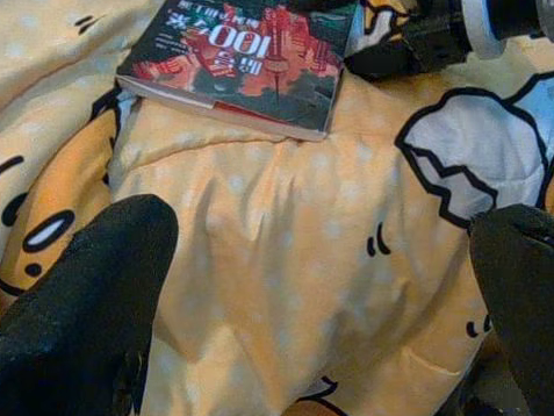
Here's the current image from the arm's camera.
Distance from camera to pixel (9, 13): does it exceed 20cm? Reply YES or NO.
YES.
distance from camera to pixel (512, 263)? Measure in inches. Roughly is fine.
3in.
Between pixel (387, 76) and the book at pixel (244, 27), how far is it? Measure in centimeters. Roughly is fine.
11cm.
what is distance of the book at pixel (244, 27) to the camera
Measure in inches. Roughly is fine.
13in.
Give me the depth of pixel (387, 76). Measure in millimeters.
309mm.
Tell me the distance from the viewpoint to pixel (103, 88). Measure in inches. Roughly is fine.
11in.
